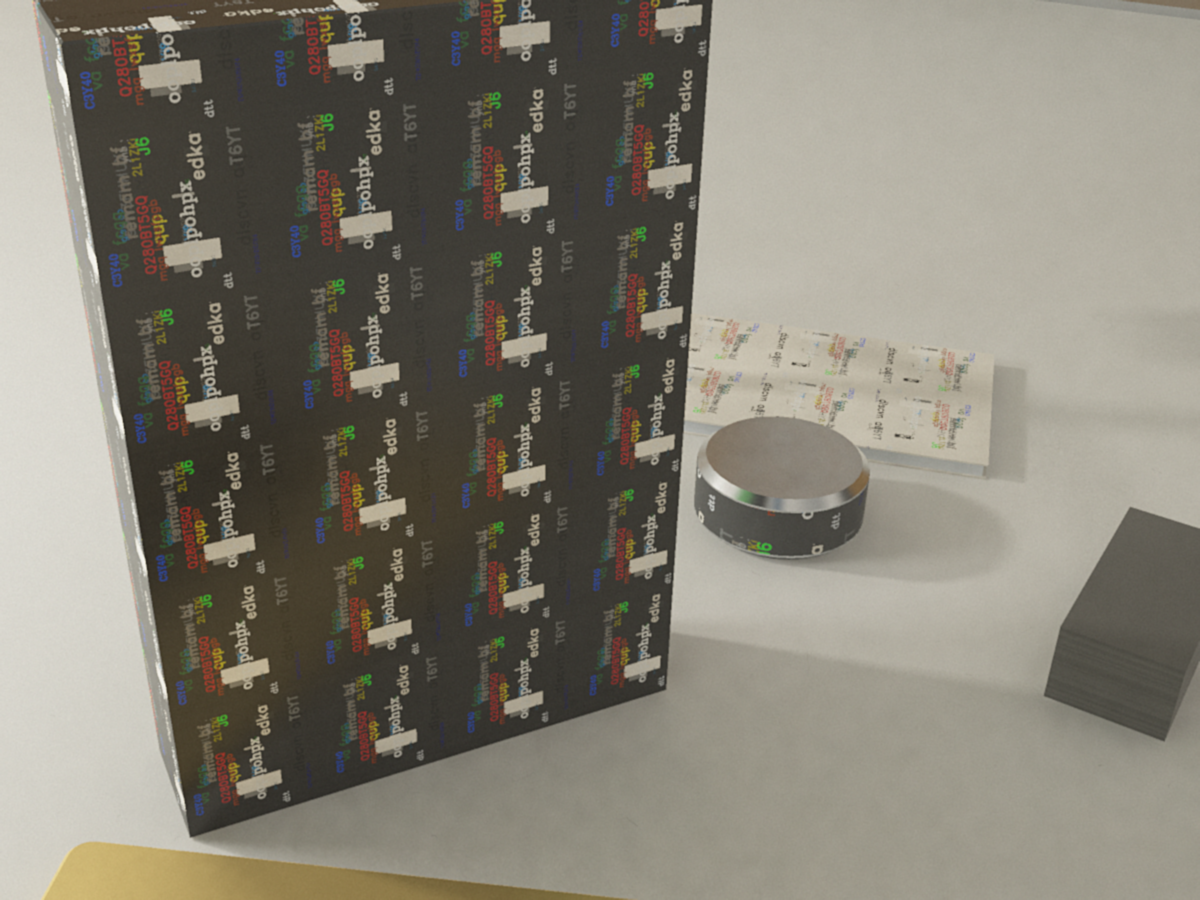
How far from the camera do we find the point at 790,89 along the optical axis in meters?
1.328

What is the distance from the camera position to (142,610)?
0.535 meters

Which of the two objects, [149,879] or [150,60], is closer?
[150,60]

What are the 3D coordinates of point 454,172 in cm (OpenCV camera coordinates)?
(-4.6, -8.8, 47.2)

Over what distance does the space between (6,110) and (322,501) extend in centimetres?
86.7

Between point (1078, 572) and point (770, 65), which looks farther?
point (770, 65)

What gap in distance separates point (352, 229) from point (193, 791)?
222mm

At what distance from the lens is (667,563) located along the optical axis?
599 millimetres

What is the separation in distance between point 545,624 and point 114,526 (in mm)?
260

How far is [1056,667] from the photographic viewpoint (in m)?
0.631

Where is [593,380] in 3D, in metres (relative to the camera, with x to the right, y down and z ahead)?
(-0.002, -0.025, 0.537)

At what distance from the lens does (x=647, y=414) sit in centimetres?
55.6

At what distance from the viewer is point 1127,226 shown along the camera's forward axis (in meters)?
1.084

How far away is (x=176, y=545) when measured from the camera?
49.3 centimetres

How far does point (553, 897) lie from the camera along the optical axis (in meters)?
0.524

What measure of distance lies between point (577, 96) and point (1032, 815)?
1.070 ft

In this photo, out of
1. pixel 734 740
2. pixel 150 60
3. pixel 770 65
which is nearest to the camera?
pixel 150 60
